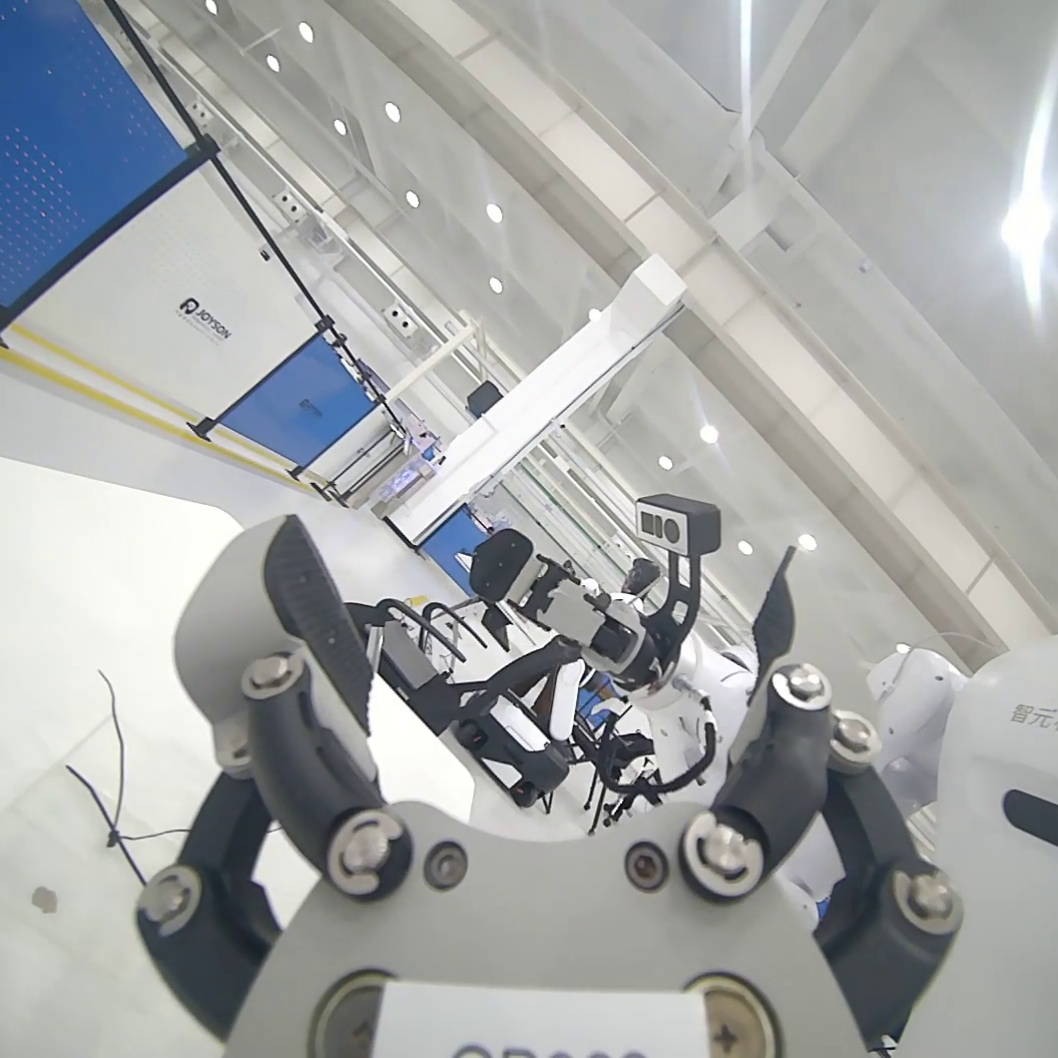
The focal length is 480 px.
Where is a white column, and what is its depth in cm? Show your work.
Location: (548, 395)
Edges: (402, 531), (676, 275)
Size in the image = √((676 - 402)² + (531 - 275)²) = 375 px
Actual size ≈ 330.1 cm
Distance from the camera = focal length × actual size / size in the image = 480 × 330.1 / 375 = 422.5 cm
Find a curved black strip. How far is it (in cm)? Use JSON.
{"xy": [1038, 817], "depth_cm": 25.5}
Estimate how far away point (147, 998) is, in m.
0.200
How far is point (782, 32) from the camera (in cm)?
242.3
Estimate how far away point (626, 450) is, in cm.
623.0
